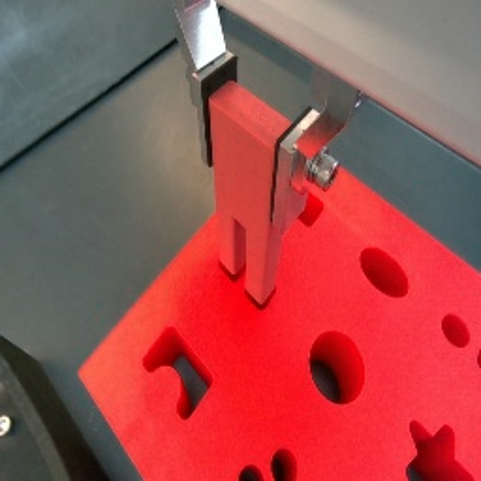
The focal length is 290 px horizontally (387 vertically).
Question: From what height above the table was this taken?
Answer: 24.0cm

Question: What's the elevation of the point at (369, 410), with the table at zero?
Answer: 5.1cm

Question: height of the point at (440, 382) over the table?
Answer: 5.1cm

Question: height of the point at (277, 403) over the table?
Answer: 5.1cm

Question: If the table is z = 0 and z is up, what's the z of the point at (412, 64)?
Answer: 20.3cm

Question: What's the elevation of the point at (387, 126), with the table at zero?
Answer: 0.0cm

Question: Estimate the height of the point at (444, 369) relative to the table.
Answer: 5.1cm

